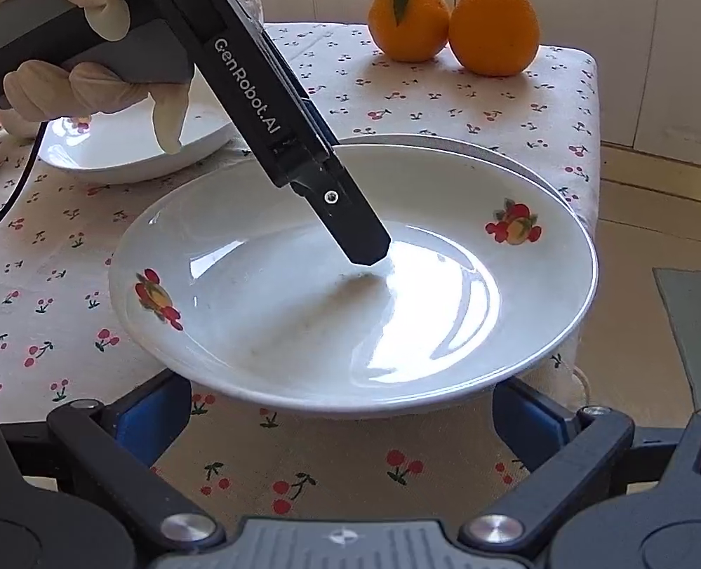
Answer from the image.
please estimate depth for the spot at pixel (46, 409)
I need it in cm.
21 cm
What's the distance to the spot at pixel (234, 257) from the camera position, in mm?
197 mm
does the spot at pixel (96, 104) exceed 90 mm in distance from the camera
yes
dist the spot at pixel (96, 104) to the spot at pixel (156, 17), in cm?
4 cm
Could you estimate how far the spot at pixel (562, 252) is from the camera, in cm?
17 cm
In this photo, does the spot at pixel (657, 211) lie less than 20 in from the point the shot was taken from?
no
